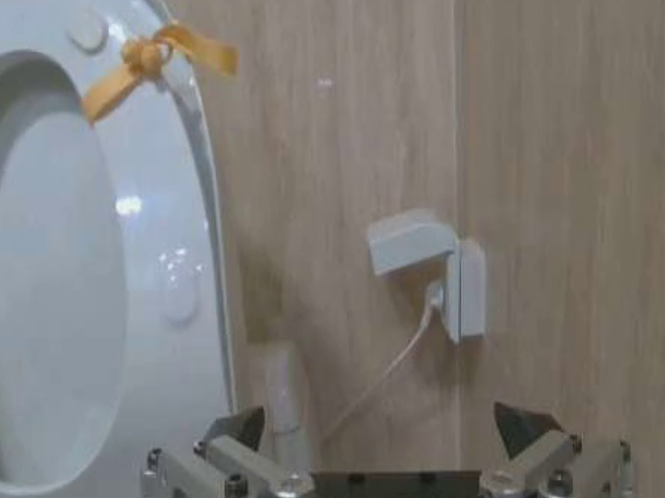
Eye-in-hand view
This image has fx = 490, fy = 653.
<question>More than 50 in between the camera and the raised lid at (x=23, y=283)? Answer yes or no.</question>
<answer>no</answer>
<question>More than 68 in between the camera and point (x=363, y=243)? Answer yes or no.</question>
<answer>no</answer>
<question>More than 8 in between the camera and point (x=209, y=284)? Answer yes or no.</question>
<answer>yes</answer>
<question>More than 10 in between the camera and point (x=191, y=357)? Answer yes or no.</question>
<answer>yes</answer>
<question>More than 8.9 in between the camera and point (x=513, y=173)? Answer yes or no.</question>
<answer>yes</answer>
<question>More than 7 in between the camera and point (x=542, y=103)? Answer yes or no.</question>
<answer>yes</answer>
